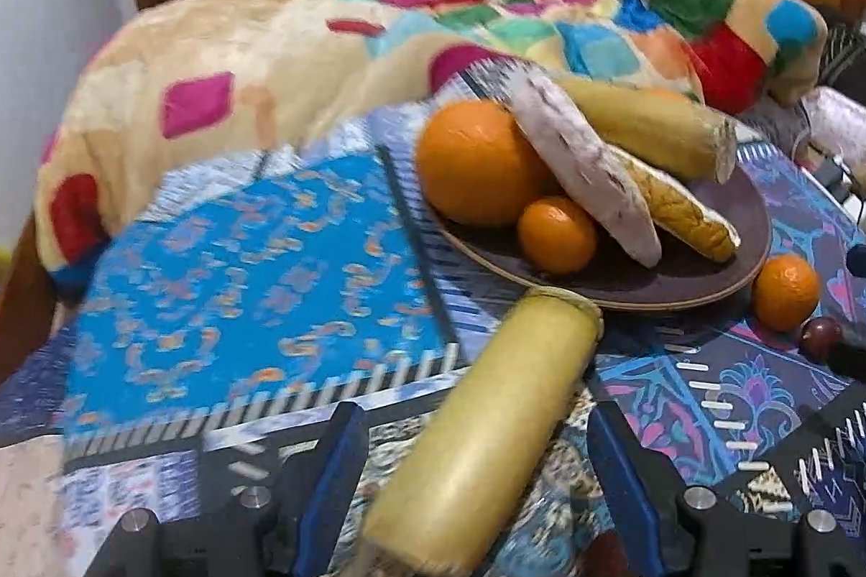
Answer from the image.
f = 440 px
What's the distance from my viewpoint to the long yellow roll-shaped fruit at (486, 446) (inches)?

around 4.7 in

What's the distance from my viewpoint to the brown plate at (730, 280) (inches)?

around 6.8 in

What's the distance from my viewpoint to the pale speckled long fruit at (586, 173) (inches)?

around 6.1 in

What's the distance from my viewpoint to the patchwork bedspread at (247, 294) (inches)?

around 7.6 in

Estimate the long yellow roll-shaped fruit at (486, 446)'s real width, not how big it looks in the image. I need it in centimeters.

around 3.4 cm

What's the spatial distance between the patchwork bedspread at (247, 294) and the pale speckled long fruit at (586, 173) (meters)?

around 0.161 m

